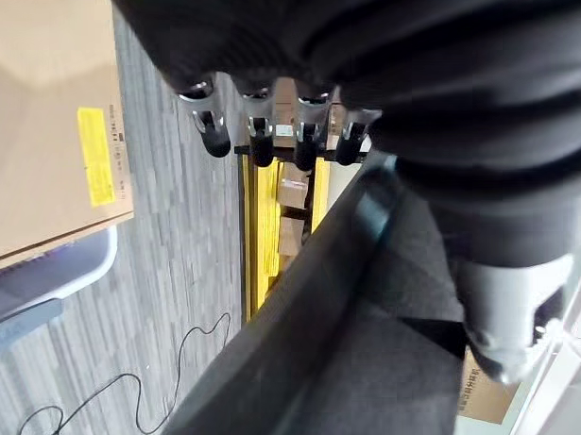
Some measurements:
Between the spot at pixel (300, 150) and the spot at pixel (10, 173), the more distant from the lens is the spot at pixel (10, 173).
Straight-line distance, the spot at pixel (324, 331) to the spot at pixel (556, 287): 0.089 m.
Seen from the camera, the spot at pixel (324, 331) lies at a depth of 0.131 m.
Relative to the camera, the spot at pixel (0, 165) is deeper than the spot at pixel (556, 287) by 0.153 m.
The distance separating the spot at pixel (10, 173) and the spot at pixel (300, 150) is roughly 0.256 m.
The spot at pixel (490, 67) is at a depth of 0.064 m.
